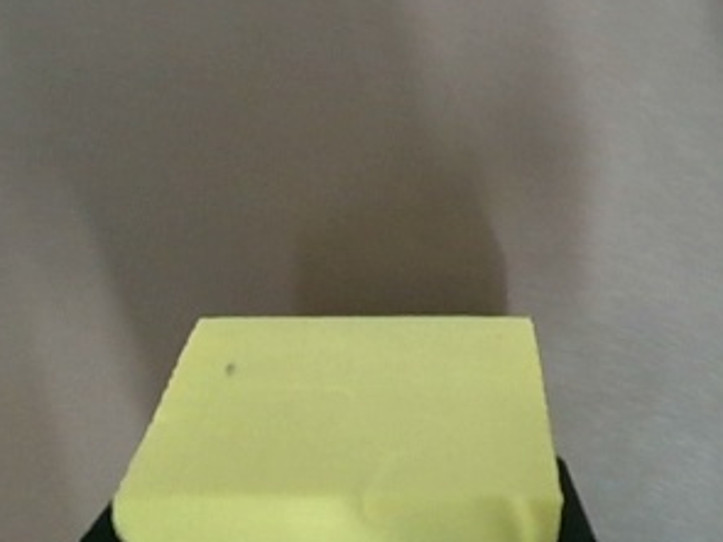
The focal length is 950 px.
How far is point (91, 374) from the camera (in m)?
0.20
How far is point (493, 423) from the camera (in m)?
0.14
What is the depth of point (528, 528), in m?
0.12
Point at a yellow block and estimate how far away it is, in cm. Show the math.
Location: (341, 503)
Opposite edges: (123, 537), (555, 537)
Apparent size = 555 − 123 = 432 px
True size ≈ 5.6 cm
Distance from the camera = focal length × true size ÷ apparent size = 950 × 5.6 ÷ 432 = 12.3 cm
